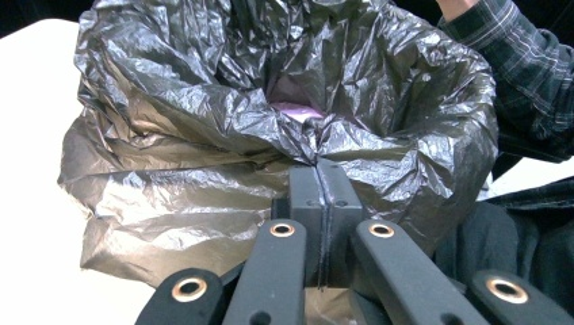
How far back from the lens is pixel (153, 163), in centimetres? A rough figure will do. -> The camera is 18 cm from pixel (153, 163).
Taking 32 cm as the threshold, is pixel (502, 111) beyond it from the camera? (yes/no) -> Yes
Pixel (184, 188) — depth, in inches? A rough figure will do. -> 6 in or so.
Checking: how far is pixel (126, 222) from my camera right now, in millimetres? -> Somewhere near 151 mm.
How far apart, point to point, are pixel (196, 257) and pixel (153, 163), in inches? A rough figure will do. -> 3 in
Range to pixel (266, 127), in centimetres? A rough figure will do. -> The depth is 15 cm.
